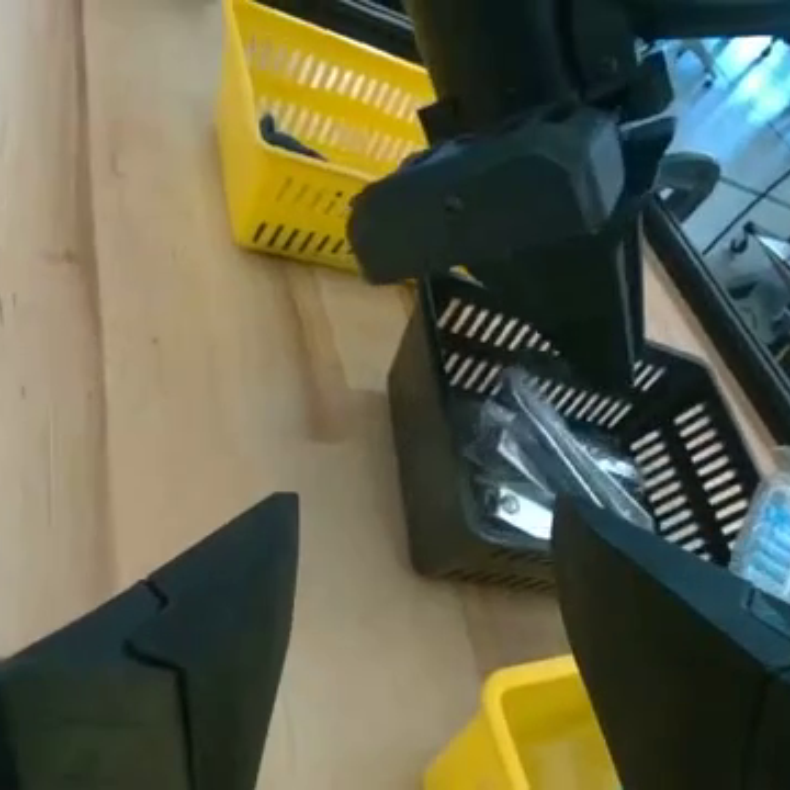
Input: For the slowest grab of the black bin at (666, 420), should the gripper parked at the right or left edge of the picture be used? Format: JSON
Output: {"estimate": "left"}
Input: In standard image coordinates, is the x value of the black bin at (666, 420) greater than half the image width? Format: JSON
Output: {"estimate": "yes"}
